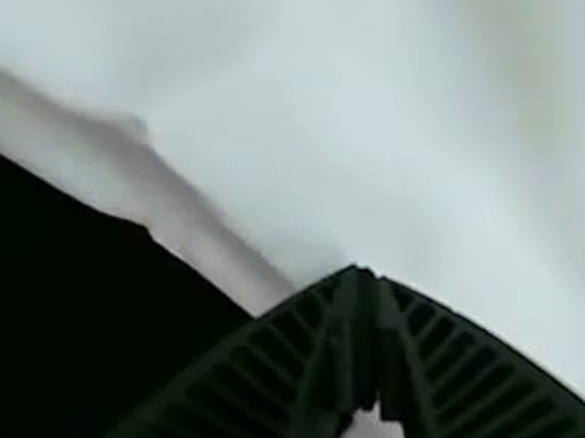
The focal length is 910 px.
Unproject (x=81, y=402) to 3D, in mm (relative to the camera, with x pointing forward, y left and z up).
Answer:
(177, 38, -33)

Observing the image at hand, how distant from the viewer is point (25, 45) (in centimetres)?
14.3

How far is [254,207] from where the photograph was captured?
5.75 inches

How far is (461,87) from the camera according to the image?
150 mm

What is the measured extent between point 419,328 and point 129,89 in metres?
0.060

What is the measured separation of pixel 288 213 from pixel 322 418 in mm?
43

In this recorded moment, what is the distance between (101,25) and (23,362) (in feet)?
0.219

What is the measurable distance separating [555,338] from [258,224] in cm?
5.5

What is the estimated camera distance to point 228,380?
4.22 inches

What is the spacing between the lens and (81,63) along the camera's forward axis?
144mm

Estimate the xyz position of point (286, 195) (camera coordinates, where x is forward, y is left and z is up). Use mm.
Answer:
(146, 1, 4)

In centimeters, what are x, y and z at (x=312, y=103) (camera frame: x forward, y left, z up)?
(14.7, -0.3, 1.9)

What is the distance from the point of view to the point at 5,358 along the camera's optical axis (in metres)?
0.176

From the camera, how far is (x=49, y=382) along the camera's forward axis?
0.177 m

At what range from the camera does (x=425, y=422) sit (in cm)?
9.9

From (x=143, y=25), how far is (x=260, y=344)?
5.8 centimetres

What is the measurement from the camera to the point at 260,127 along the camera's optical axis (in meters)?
0.145
